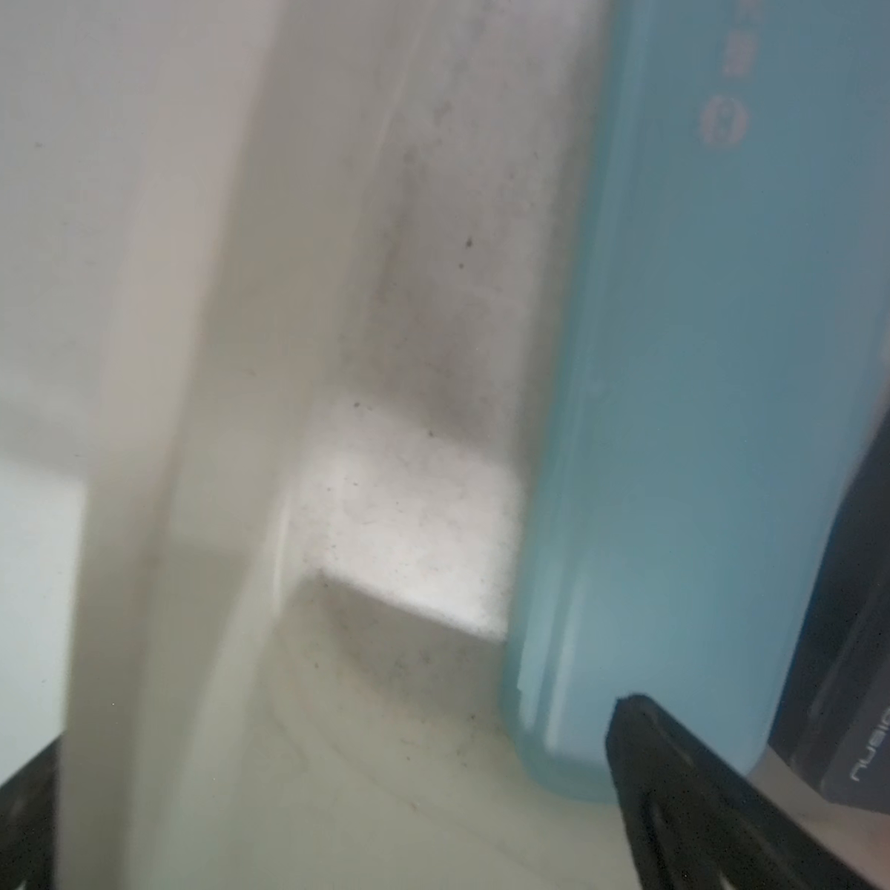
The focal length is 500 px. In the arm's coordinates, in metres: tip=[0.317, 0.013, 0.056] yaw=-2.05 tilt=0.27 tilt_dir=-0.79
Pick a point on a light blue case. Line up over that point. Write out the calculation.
Light blue case: at (777, 109)
Going straight down, the gripper lands at: (363, 590)
Offset right in the picture ≈ 0.096 m
Offset up in the picture ≈ 0.115 m
Picture right, in the arm's axes = (cos(yaw), sin(yaw)) = (cos(-2.05), sin(-2.05)) = (-0.461, -0.887)
Picture up, in the arm's axes = (-sin(yaw), cos(yaw)) = (0.887, -0.461)
Move = offset right × picture right + offset up × picture up = 0.096 × (-0.461, -0.887) + 0.115 × (0.887, -0.461) = (0.058, -0.138) m
Goal = tip + move = (0.317, 0.013) + (0.058, -0.138) = (0.375, -0.125) m
Length of the move = √(0.058² + (-0.138)²) = 0.150 m
Already lined up (within 0.02 m)? 0.150 ≥ 0.02, so no
